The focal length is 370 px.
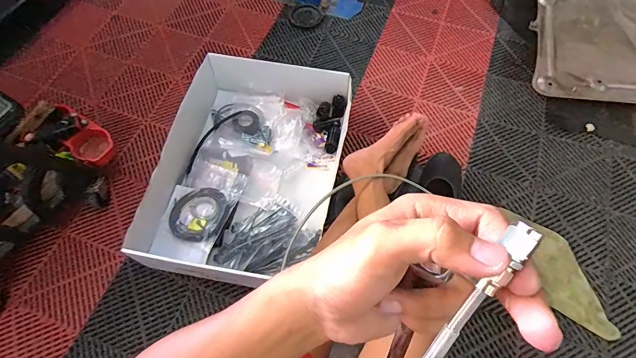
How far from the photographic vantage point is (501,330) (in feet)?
2.885

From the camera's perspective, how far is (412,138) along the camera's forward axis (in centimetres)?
92.8

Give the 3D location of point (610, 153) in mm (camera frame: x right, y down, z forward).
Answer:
(882, -78, 1102)

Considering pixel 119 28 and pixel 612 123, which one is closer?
pixel 612 123

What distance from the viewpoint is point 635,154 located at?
1102 mm

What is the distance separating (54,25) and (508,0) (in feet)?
5.769

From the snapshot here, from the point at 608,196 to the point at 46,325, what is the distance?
154.4 cm

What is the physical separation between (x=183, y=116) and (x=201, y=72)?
0.167 metres

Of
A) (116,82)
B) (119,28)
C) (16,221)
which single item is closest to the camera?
(16,221)

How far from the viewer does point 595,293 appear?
924 mm

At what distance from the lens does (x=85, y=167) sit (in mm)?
977

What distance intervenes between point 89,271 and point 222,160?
1.463 feet

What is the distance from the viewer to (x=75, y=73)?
1328 mm

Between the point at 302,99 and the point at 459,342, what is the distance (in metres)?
0.796

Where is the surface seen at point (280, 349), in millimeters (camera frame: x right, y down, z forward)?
(-23, 106, 229)

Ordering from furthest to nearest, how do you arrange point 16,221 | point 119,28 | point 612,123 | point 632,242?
point 119,28, point 612,123, point 632,242, point 16,221

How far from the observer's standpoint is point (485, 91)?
1.229 m

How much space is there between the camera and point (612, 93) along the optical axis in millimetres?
1166

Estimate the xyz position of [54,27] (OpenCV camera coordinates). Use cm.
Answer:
(-103.0, -59.3, 143.4)

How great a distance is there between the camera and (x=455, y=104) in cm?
120.8

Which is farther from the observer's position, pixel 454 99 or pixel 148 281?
pixel 454 99

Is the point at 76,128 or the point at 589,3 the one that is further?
the point at 589,3

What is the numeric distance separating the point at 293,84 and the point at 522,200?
76.2cm
